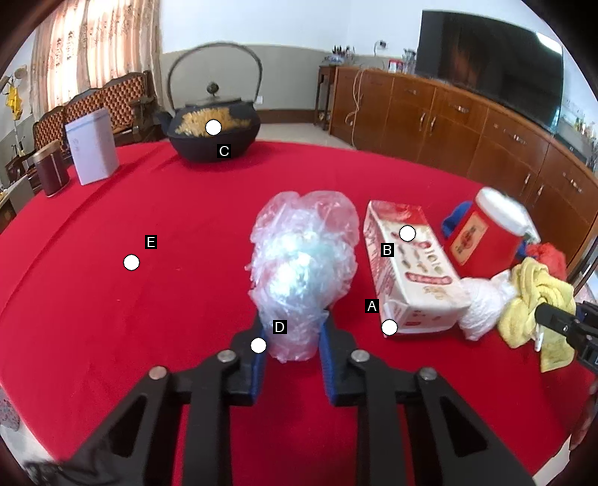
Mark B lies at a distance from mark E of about 23 centimeters.
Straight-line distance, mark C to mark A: 30 centimeters.
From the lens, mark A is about 12 centimeters away.
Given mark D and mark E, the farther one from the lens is mark E.
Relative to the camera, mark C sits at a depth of 26 centimeters.
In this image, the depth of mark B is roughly 16 centimeters.
